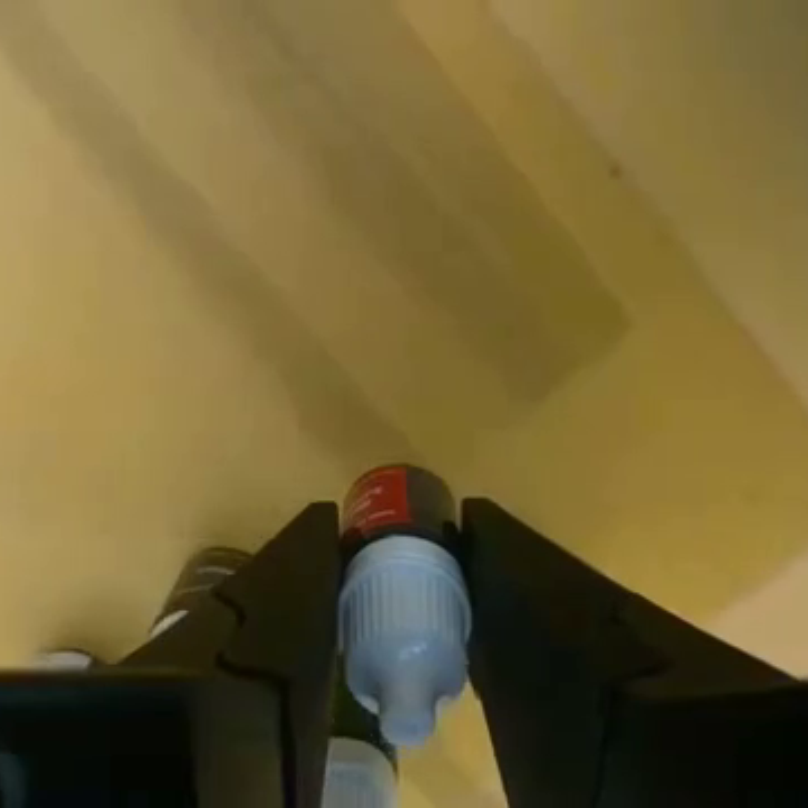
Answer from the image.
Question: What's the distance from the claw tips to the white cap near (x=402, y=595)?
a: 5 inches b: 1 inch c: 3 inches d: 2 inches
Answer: b: 1 inch

